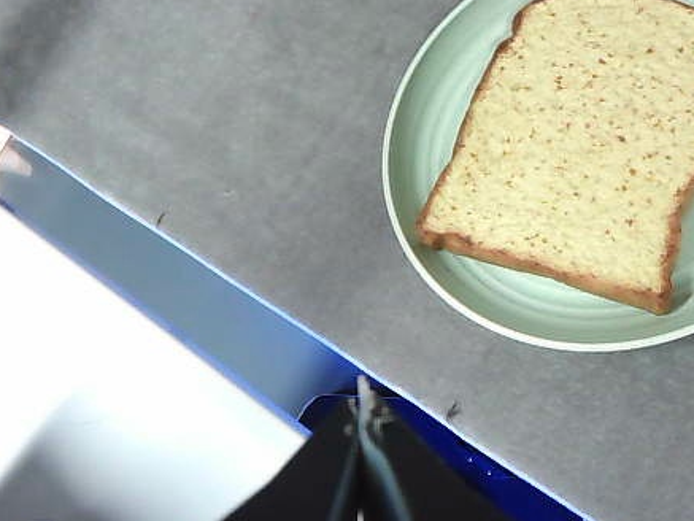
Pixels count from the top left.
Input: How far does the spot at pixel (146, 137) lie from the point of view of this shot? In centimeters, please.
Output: Looks like 46.2 cm.
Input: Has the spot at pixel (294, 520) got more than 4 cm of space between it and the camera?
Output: Yes
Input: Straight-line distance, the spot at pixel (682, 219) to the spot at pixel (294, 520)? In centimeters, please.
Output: Just about 27.5 cm.
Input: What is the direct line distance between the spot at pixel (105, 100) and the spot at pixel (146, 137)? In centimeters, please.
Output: Approximately 5.1 cm.
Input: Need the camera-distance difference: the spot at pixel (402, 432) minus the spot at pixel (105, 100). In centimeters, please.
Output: Roughly -37.5 cm.
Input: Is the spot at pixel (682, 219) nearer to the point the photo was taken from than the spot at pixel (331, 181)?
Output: Yes
